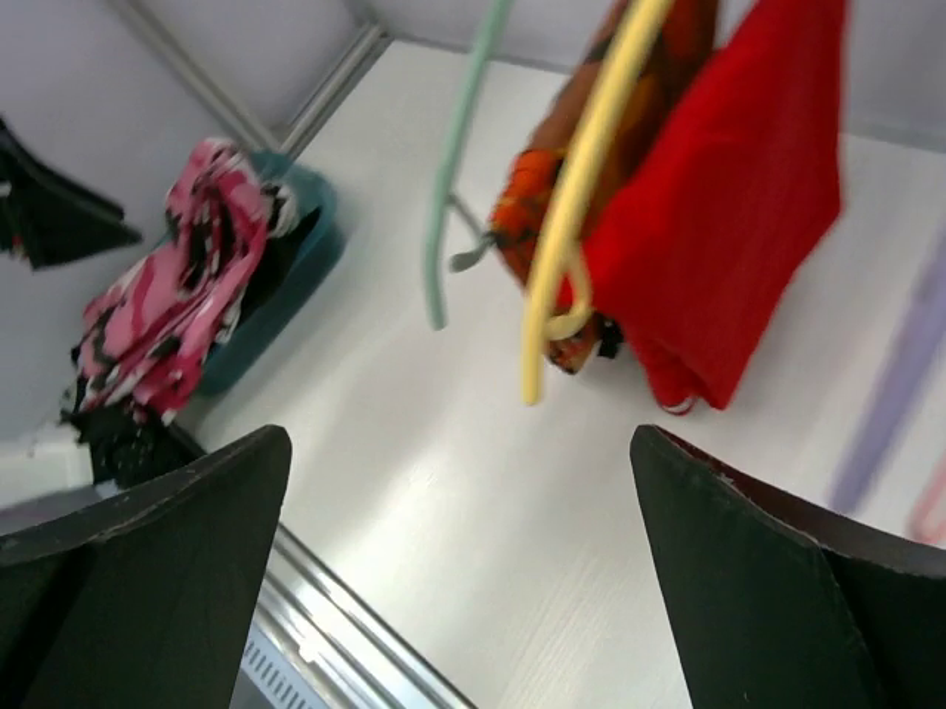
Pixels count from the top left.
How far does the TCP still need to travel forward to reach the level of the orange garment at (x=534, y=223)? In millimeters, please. 208 mm.
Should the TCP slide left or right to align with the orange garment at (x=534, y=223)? Right.
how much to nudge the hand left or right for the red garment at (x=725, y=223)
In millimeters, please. Right by 151 mm.
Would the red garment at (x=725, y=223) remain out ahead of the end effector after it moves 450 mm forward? No.
